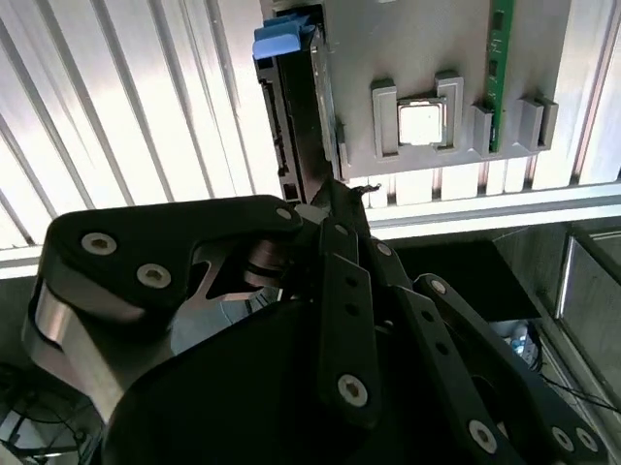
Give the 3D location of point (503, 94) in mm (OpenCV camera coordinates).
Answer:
(132, -93, 260)

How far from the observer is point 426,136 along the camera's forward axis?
0.964ft

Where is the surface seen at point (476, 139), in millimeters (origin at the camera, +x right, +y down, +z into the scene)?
(129, -71, 295)

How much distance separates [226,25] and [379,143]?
0.14 meters

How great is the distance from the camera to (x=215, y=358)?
68 mm

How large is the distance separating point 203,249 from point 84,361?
3.2cm

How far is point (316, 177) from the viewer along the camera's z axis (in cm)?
16.7

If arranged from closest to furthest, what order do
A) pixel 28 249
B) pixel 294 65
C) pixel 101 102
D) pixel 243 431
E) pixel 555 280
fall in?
pixel 243 431 < pixel 294 65 < pixel 101 102 < pixel 28 249 < pixel 555 280

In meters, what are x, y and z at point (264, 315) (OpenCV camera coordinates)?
(-0.010, 0.018, 0.082)

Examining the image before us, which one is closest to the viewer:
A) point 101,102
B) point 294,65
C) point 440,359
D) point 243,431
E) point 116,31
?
point 243,431

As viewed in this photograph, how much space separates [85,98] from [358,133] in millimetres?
219

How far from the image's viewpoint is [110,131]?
0.32 meters

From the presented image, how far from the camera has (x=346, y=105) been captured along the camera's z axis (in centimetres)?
29.3

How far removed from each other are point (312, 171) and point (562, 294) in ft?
4.61

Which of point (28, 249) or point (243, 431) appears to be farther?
point (28, 249)

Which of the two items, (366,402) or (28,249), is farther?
(28,249)

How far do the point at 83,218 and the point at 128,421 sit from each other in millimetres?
43

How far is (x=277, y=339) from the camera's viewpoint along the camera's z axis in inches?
3.02

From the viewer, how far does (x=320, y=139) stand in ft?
0.52

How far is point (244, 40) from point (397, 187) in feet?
0.56

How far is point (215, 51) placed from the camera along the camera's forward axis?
28.2 cm

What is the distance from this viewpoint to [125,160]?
0.33 meters

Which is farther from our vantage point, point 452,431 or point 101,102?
point 101,102
